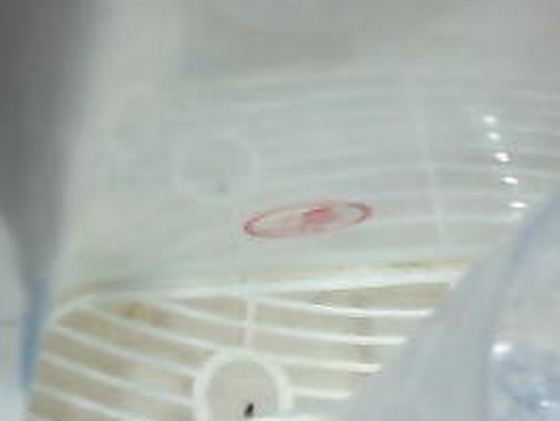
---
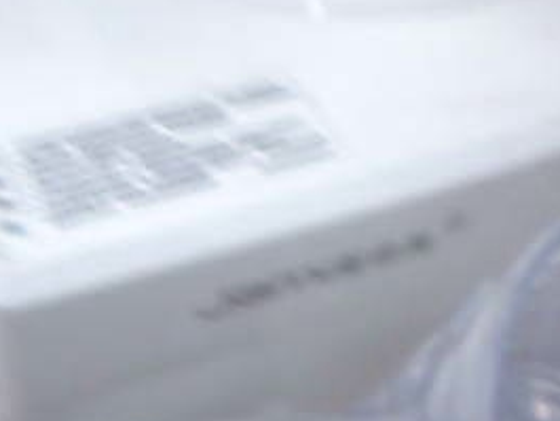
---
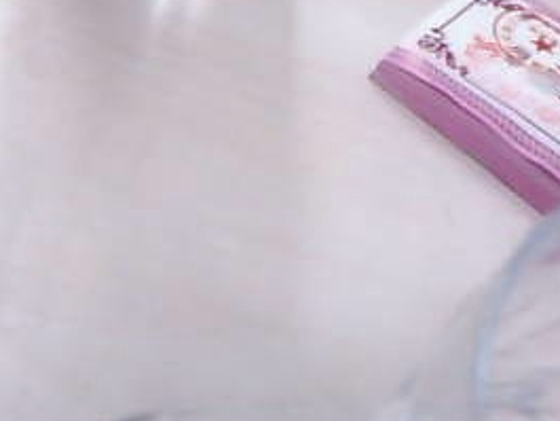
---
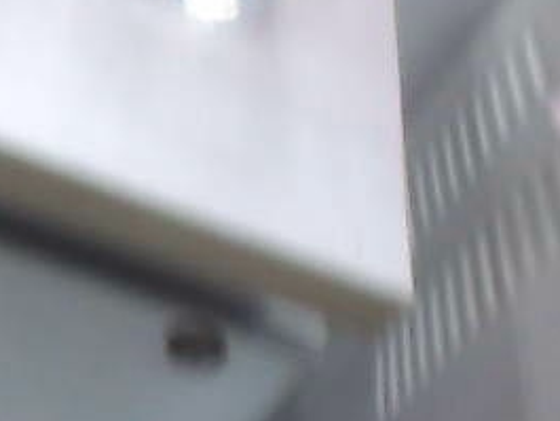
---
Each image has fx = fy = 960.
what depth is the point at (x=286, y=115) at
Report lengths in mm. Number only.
336
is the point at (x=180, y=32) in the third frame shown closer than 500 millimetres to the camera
Yes
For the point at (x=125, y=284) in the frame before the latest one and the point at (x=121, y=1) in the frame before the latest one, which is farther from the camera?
point at (x=121, y=1) in the frame before the latest one
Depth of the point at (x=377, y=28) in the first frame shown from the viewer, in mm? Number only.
88
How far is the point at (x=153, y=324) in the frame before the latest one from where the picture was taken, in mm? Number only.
190
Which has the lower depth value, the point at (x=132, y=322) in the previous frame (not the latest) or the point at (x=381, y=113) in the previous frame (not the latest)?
point at (x=132, y=322) in the previous frame (not the latest)
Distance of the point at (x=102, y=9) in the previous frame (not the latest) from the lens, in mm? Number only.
235
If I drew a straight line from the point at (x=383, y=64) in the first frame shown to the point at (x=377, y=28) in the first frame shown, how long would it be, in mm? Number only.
7
